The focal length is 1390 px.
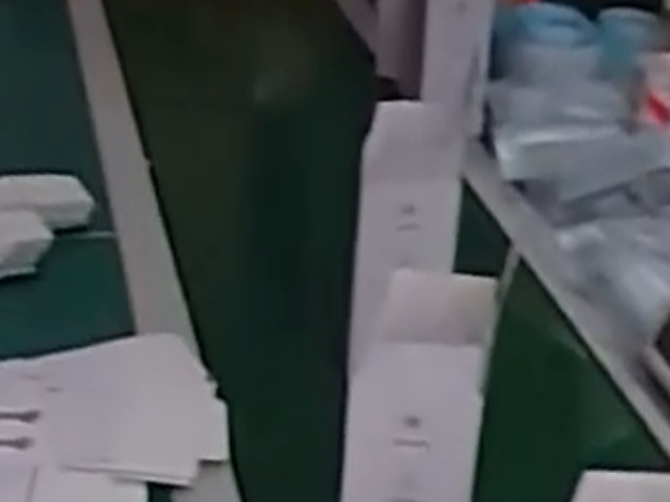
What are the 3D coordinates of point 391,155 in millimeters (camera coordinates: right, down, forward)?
(39, -67, 974)

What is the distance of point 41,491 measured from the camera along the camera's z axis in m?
0.859

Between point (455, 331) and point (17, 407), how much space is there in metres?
0.330

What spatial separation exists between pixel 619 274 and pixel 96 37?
717 millimetres

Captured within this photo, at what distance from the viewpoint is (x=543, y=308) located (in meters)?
1.168

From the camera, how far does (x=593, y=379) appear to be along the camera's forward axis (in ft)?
3.786

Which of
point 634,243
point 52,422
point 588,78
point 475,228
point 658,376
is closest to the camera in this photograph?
point 52,422

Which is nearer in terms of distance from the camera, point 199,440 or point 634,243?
point 199,440

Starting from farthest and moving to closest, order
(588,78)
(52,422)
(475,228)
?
(588,78), (475,228), (52,422)

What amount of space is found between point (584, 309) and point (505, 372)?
8.5 cm

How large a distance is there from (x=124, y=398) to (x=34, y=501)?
0.410ft

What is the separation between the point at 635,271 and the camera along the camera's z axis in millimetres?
1137

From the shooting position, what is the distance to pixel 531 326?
1167 millimetres

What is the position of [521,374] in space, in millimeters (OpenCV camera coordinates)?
(158, 104, 1177)

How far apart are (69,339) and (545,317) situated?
15.64 inches

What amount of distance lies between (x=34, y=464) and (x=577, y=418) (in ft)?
1.571

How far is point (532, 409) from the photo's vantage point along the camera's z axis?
3.817 ft

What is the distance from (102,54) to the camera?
5.143ft

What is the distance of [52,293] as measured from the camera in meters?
1.089

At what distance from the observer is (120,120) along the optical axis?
1536 mm

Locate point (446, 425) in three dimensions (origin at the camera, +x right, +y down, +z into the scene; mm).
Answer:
(59, 93, 737)

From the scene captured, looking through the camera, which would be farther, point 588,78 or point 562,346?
point 588,78
